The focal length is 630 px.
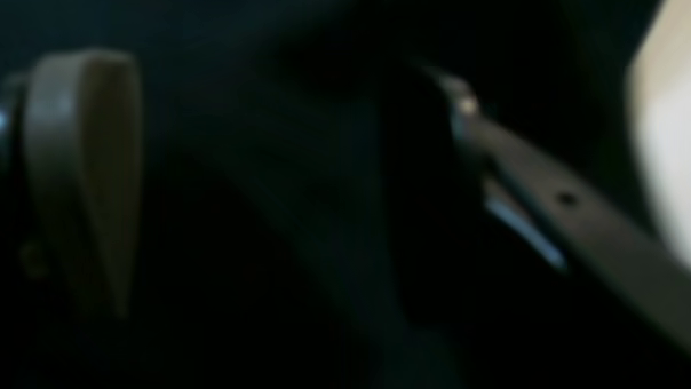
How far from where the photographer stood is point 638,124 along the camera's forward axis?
0.177 metres

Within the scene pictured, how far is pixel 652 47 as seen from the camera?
18.1 cm

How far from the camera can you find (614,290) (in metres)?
0.069

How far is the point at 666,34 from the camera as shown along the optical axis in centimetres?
18.3

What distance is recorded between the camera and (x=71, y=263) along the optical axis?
0.276 feet

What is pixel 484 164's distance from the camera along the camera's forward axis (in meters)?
0.090

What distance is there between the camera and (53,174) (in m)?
0.077
